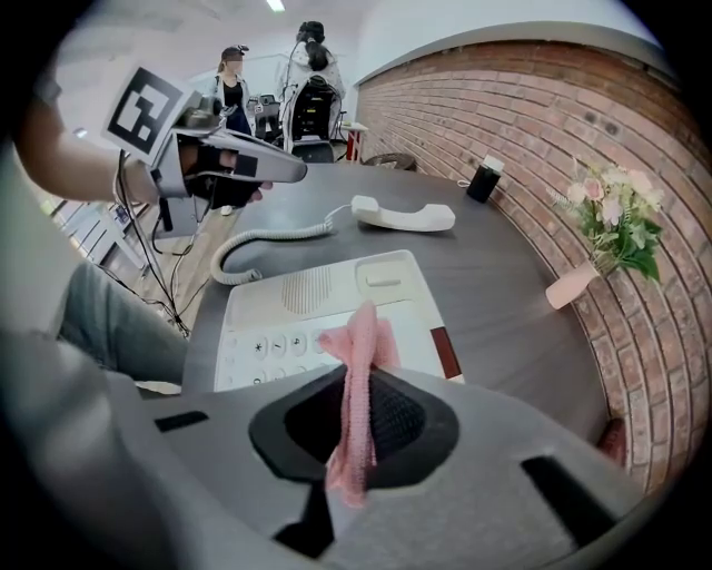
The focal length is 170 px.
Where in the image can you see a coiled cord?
(263,235)

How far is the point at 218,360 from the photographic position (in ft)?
0.404

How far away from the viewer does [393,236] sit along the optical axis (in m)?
0.295

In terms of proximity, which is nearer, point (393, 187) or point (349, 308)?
point (349, 308)

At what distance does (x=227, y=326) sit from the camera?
0.470ft

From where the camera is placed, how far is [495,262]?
300 millimetres

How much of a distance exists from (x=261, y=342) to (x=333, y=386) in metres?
0.087

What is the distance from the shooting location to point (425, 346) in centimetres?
11.4

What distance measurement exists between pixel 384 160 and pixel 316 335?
145.8 centimetres

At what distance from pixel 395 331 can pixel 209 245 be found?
1.768 metres

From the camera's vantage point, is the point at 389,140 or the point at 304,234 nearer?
the point at 304,234

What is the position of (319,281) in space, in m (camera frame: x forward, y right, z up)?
(0.161, -0.038, -0.001)

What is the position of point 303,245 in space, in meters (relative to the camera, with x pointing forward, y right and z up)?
(0.253, -0.088, 0.055)

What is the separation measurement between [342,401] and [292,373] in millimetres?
49

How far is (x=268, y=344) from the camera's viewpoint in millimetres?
129

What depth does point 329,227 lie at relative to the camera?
0.873 feet

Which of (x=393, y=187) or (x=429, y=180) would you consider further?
(x=429, y=180)

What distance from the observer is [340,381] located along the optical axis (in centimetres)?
9.0
